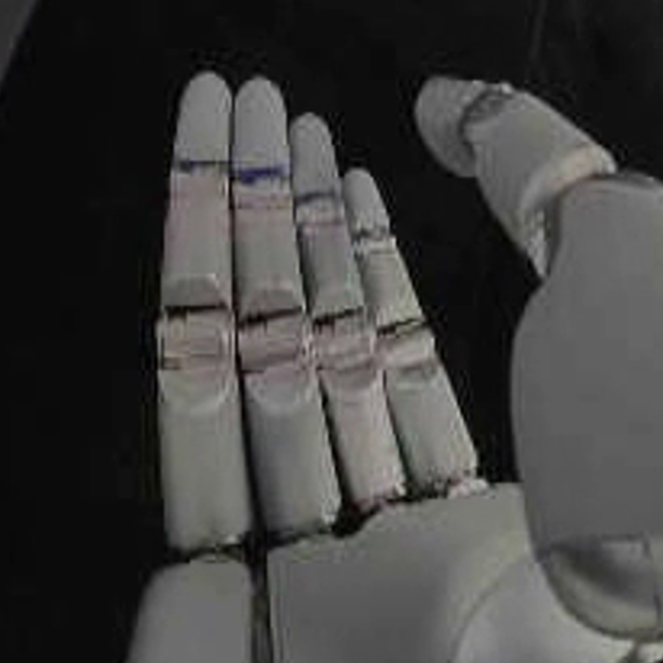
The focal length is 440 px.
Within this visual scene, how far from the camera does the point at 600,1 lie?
61.5 centimetres

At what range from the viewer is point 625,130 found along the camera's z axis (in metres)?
0.632

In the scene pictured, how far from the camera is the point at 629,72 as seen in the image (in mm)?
626

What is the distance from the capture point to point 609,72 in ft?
2.056
